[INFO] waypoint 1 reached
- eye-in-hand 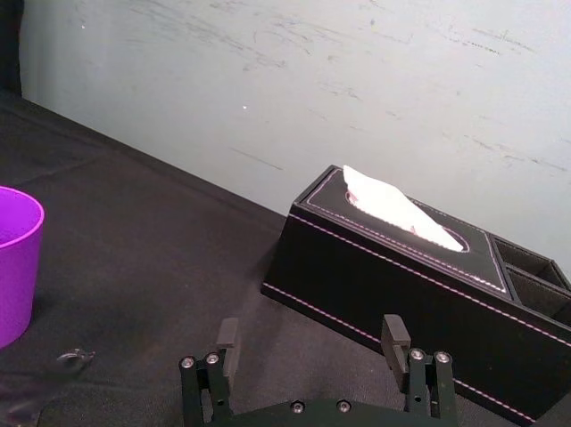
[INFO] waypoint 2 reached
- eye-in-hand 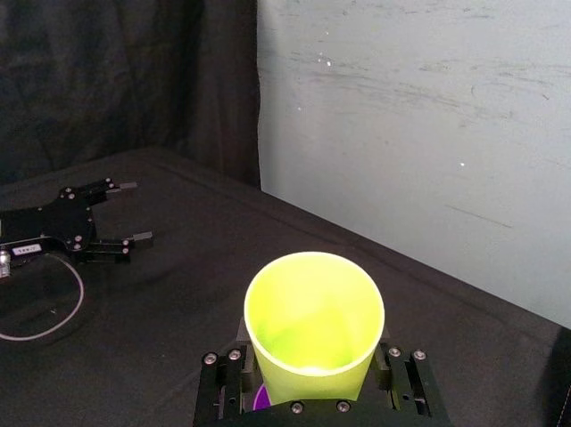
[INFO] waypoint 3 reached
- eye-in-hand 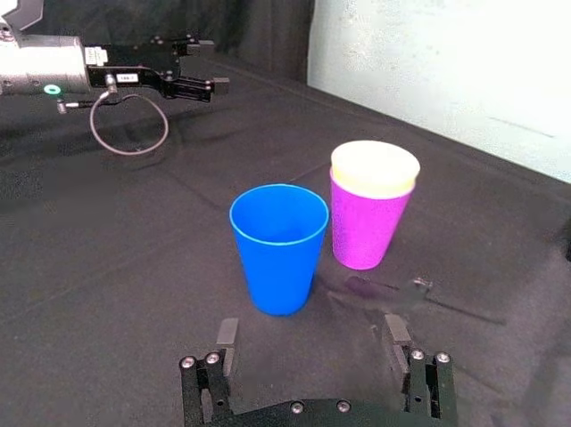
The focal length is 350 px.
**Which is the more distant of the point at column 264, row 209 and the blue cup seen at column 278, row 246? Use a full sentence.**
Between the point at column 264, row 209 and the blue cup seen at column 278, row 246, the object deeper in the scene is the point at column 264, row 209.

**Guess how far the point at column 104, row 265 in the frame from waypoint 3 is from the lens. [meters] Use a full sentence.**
The point at column 104, row 265 in the frame from waypoint 3 lies at roughly 0.294 m from the camera.

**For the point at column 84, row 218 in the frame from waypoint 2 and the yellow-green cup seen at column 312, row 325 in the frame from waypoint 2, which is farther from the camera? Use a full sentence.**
Given the point at column 84, row 218 in the frame from waypoint 2 and the yellow-green cup seen at column 312, row 325 in the frame from waypoint 2, the farther one from the lens is the point at column 84, row 218 in the frame from waypoint 2.

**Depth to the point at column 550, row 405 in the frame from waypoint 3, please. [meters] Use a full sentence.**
The distance from the camera to the point at column 550, row 405 in the frame from waypoint 3 is 0.213 m.

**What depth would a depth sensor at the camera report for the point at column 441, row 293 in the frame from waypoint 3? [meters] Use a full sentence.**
The estimated depth of the point at column 441, row 293 in the frame from waypoint 3 from the camera is 0.281 m.

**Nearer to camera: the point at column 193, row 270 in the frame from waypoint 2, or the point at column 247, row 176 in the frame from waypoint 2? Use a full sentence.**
Depth-wise, of the point at column 193, row 270 in the frame from waypoint 2 and the point at column 247, row 176 in the frame from waypoint 2, the nearer is the point at column 193, row 270 in the frame from waypoint 2.

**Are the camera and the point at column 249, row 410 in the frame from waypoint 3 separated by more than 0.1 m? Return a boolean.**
True

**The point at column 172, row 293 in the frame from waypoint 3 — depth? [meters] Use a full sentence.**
The point at column 172, row 293 in the frame from waypoint 3 appears at a camera distance of 0.274 m.

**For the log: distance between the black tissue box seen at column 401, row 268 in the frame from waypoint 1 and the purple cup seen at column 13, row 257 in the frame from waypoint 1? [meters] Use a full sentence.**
The straight-line distance between the black tissue box seen at column 401, row 268 in the frame from waypoint 1 and the purple cup seen at column 13, row 257 in the frame from waypoint 1 is 0.235 m.

